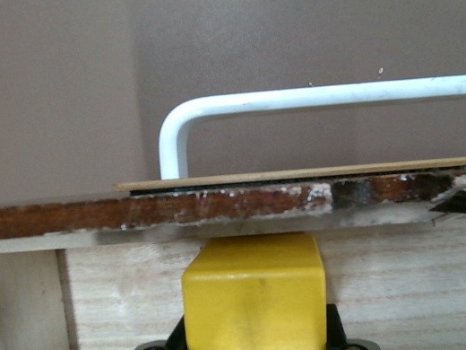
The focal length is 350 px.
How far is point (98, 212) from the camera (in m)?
0.10
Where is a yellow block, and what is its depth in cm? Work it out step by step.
Position in the image: (254, 290)
Edge pixels: (184, 321), (324, 315)
Apparent size = √((324 - 184)² + (321 - 315)²) = 140 px
Physical size ≈ 4.9 cm
Depth = focal length × physical size / apparent size = 350 × 4.9 / 140 = 12.3 cm
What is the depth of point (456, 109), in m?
0.27
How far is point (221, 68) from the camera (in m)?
0.27
